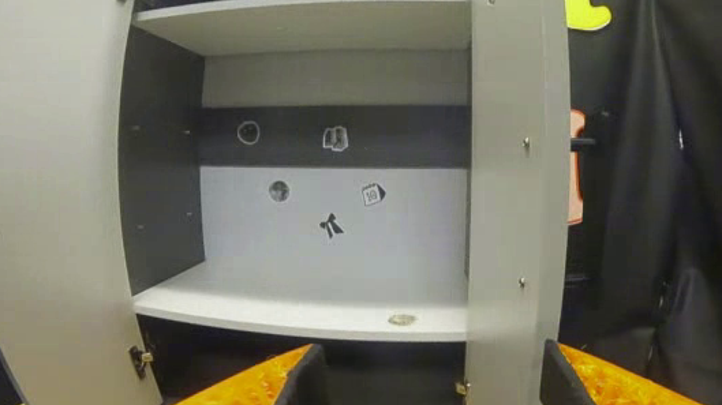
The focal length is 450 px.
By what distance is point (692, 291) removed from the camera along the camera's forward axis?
2.606 feet

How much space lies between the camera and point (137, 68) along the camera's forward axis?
1.697 feet

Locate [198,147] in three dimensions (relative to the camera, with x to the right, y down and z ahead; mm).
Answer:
(-286, -101, 725)

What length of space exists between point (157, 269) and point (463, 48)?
23.95 inches

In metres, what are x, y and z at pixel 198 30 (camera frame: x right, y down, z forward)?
(-0.238, -0.264, 0.546)

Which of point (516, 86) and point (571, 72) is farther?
point (571, 72)

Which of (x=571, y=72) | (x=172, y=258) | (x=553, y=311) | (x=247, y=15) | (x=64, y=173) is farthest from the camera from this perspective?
(x=571, y=72)

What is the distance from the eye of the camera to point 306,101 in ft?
2.256

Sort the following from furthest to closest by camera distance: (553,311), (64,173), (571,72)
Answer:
(571,72) > (64,173) > (553,311)

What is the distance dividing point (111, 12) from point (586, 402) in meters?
0.593

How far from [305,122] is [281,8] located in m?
0.250

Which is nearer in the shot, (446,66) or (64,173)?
(64,173)

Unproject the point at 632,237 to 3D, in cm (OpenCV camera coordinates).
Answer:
(64.8, 11.1, 91.0)

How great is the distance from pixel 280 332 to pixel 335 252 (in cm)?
24.2

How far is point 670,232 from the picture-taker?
34.24 inches

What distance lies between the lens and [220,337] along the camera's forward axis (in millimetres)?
649

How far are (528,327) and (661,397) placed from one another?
0.435ft

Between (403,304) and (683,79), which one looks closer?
(403,304)

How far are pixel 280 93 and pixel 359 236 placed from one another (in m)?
0.294

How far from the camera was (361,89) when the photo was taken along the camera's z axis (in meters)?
0.676

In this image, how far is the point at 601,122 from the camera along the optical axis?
3.056ft

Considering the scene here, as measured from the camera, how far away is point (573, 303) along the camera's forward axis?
0.963m

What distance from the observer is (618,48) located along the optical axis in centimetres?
91.0
